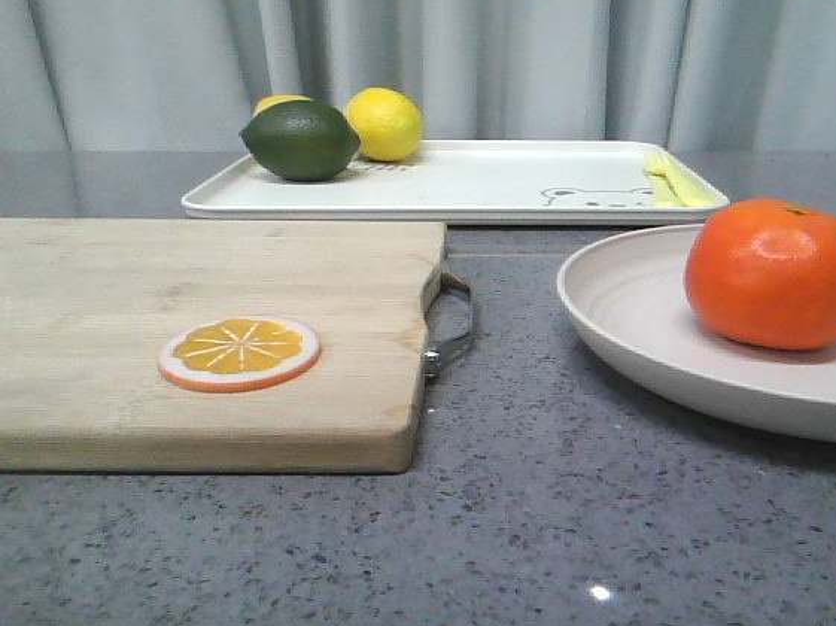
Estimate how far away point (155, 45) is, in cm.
70.7
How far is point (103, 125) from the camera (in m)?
0.752
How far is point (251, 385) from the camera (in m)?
0.248
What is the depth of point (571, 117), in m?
0.741
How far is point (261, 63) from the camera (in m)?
0.787
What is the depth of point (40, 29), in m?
0.724
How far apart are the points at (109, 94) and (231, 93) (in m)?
0.131
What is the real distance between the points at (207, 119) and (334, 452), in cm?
61.4
